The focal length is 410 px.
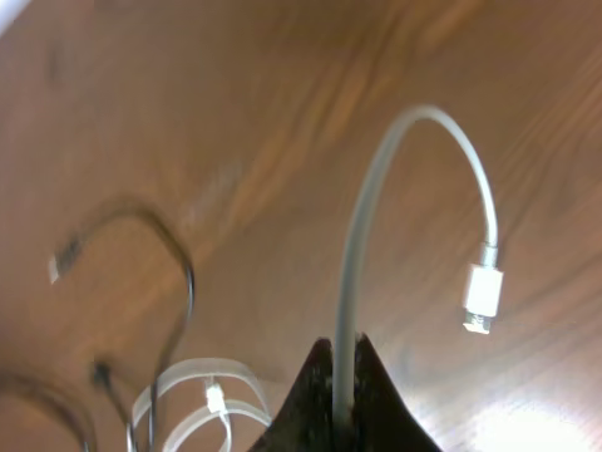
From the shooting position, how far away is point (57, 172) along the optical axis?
1.479 ft

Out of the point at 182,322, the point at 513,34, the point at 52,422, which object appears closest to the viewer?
the point at 513,34

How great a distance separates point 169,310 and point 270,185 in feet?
0.527

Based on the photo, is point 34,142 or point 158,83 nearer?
point 158,83

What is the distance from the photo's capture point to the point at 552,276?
0.323 metres

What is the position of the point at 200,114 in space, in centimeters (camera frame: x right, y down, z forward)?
(-9.9, -11.0, 40.9)

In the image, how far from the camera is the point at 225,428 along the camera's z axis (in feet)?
1.303

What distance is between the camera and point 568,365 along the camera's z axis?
1.046 feet

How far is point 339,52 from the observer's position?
373mm

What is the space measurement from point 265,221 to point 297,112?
107 mm

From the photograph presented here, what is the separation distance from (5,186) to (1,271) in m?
0.093

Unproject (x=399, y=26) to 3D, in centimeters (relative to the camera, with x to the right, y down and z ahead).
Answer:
(8.9, -17.9, 35.9)

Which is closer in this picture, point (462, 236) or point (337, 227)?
point (462, 236)

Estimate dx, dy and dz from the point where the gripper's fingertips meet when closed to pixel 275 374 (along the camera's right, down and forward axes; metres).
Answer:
(-0.030, 0.105, 0.290)

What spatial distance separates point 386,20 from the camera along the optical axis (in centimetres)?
36.2

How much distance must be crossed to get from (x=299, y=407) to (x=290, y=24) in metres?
0.391

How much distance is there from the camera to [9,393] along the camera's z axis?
1.515 ft

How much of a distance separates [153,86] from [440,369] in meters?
0.388

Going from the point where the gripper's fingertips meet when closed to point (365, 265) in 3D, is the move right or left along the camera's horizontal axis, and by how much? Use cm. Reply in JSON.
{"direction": "right", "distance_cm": 5.2}

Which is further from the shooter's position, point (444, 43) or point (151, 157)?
point (151, 157)

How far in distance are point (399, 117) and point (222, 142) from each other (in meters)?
0.170

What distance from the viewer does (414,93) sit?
35.5 centimetres

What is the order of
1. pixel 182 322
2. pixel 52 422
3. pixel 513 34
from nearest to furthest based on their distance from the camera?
pixel 513 34, pixel 182 322, pixel 52 422

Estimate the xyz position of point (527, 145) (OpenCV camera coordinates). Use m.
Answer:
(0.192, -0.069, 0.330)

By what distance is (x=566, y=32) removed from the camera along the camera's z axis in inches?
12.71

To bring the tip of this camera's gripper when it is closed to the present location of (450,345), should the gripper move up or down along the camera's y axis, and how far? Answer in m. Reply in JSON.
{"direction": "down", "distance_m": 0.069}

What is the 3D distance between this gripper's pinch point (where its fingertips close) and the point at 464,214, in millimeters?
286
